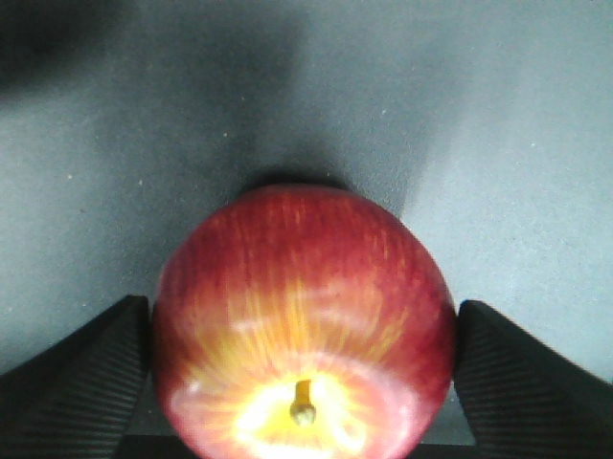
- the spot at column 43, row 375 vs the spot at column 351, row 402 farther: spot at column 351, row 402
- point-to-point distance the spot at column 479, row 235–the spot at column 134, row 245 (cm): 12
- more distant: the spot at column 216, row 250 or the spot at column 479, row 235: spot at column 479, row 235
- the spot at column 438, row 444 camera depth (cm): 21
- the spot at column 555, row 226 depth estimate (cm): 17
- estimated depth of the spot at column 134, row 245 (cm): 16
